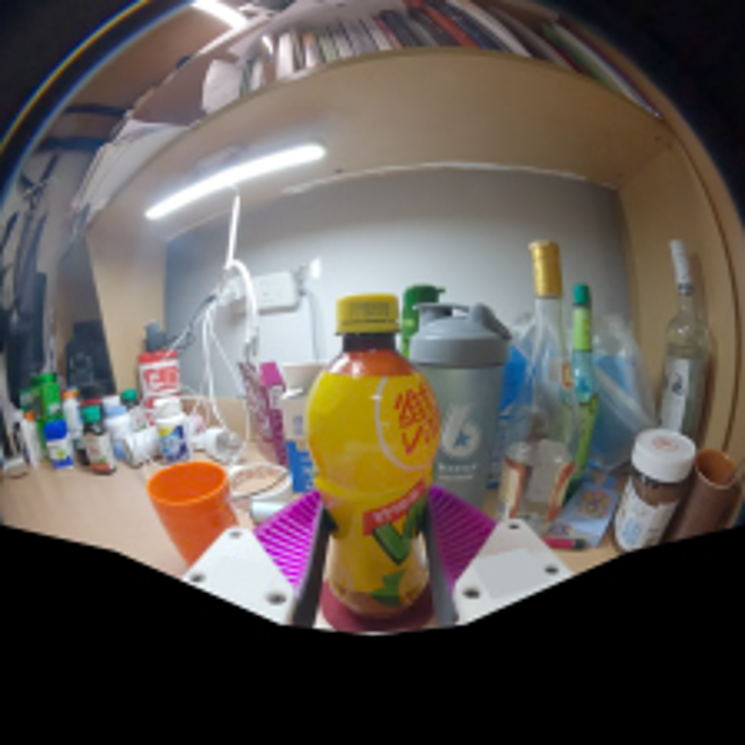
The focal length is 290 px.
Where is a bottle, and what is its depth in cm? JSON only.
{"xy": [374, 420], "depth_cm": 9.1}
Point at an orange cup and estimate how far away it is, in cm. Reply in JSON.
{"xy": [207, 513], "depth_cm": 16.8}
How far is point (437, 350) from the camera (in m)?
0.226
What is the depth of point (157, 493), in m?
0.179
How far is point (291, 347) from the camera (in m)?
0.610
